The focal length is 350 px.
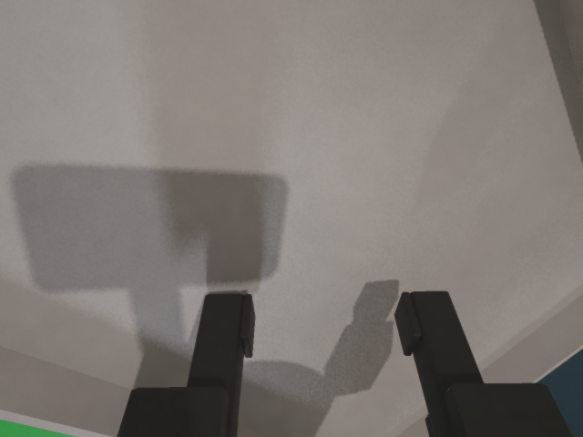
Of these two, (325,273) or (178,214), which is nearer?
(178,214)

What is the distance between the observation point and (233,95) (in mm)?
86

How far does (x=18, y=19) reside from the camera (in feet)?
0.224

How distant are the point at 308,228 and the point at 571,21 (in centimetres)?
9.8

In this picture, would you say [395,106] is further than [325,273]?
No

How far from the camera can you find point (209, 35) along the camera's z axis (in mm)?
79

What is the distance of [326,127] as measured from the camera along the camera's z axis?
98 millimetres

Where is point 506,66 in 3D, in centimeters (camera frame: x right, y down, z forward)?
(6.5, -4.6, 10.4)

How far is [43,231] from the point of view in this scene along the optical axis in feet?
0.294

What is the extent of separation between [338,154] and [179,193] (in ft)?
0.154

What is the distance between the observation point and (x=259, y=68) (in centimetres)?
8.5

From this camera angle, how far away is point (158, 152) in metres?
0.088

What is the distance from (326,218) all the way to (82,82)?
2.94 inches

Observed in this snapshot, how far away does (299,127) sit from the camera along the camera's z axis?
95 millimetres

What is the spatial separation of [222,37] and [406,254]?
3.80 inches

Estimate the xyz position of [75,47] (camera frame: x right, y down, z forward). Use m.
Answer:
(-0.046, -0.036, 0.073)

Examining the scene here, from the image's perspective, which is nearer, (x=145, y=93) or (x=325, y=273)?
(x=145, y=93)
